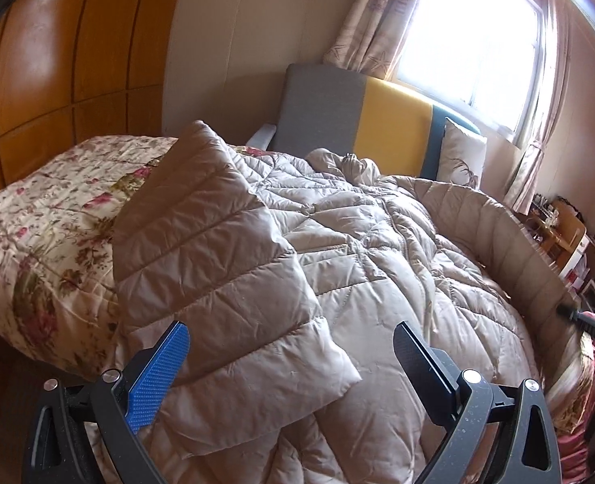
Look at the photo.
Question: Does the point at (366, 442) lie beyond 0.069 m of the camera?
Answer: Yes.

